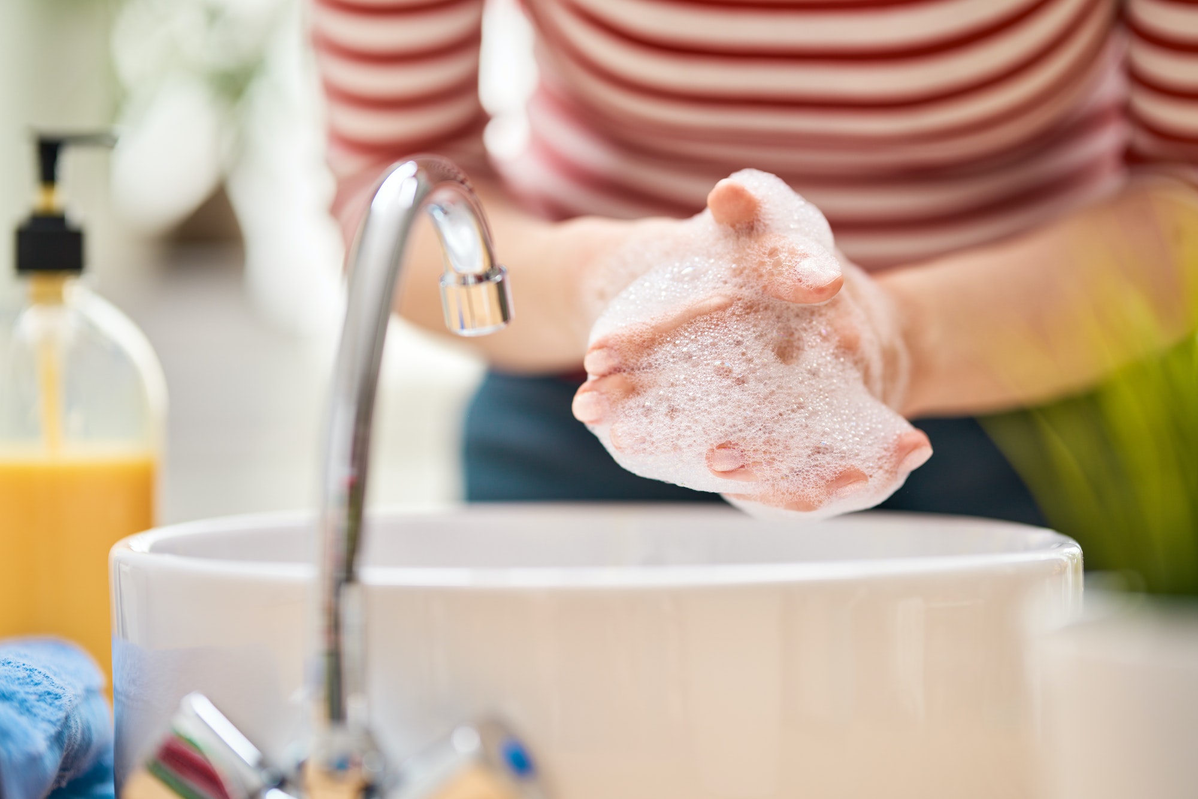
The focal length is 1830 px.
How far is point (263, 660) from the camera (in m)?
0.757
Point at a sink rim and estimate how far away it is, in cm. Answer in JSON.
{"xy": [592, 573], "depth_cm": 75.9}
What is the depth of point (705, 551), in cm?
102.5
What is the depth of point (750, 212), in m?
0.785
